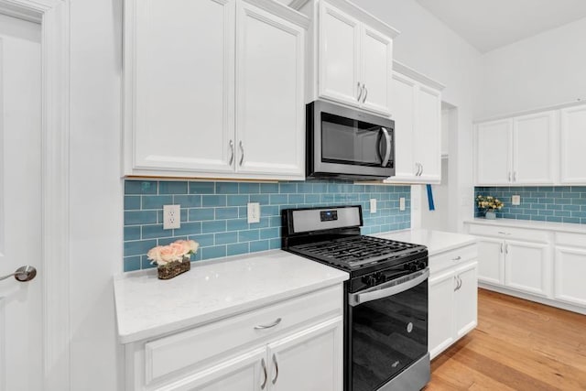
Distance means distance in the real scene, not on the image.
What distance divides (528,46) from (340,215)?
3.89 m

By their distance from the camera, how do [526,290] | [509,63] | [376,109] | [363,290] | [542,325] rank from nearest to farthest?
1. [363,290]
2. [376,109]
3. [542,325]
4. [526,290]
5. [509,63]

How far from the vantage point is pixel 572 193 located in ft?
10.9

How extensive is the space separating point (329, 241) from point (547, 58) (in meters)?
4.00

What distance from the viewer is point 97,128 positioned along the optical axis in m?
1.27

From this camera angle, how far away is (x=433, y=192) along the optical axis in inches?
175

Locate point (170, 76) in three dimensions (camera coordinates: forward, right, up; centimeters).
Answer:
(118, -52, 51)

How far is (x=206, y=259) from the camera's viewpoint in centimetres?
155

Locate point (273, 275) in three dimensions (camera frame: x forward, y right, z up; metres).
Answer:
(1.33, -0.09, -0.38)

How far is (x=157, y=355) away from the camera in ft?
2.86

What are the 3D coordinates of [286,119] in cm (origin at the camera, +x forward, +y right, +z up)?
(153, -4, 42)

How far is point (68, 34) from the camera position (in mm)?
1197

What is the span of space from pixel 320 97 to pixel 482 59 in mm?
4005

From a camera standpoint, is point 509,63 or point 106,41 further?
point 509,63

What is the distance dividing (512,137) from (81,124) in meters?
4.43

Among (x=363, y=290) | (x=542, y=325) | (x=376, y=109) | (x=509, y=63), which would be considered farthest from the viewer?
(x=509, y=63)

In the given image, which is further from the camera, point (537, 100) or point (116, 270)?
point (537, 100)

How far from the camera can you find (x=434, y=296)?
1944 mm

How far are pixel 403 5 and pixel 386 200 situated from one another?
6.75 feet

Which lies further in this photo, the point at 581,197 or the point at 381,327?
the point at 581,197

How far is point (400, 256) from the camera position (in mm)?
1631

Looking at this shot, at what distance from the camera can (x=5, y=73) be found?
45.3 inches

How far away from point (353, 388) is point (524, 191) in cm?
382
